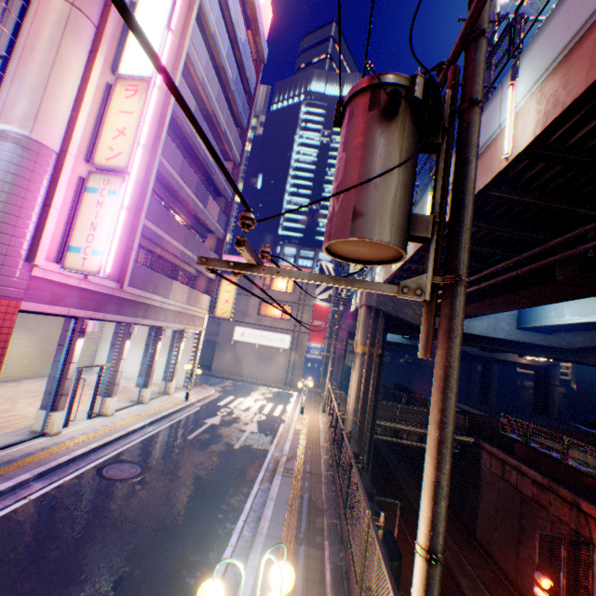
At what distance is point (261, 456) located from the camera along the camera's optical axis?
12.2 m

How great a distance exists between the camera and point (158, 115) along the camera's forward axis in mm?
13469

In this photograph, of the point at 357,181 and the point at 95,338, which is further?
the point at 95,338

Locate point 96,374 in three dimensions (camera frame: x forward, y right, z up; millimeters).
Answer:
(21219, -14356, -5470)

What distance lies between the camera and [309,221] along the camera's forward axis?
208 ft

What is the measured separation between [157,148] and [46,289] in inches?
304

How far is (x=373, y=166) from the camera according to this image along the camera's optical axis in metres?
2.62

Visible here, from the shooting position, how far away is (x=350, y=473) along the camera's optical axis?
6.74 meters

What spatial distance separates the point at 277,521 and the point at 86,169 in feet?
40.7

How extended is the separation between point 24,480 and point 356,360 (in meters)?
17.2

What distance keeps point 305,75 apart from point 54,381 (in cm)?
8033

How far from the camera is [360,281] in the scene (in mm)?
2828

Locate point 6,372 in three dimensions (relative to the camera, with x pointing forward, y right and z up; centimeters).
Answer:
(1598, -1560, -402)

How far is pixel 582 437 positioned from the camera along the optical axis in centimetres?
2472

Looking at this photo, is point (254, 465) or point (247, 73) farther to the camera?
point (247, 73)

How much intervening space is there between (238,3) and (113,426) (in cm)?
2588

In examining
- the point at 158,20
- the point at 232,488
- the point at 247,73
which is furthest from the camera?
the point at 247,73

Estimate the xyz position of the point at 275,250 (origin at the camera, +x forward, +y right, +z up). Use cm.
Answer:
(6288, -481, 992)

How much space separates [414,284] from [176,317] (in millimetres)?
17561

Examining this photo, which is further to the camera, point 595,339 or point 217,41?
point 595,339

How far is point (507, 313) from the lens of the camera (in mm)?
19375

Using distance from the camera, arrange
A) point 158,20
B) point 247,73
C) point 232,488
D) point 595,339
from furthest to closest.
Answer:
point 247,73
point 595,339
point 158,20
point 232,488

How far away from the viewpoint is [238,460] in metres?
11.5
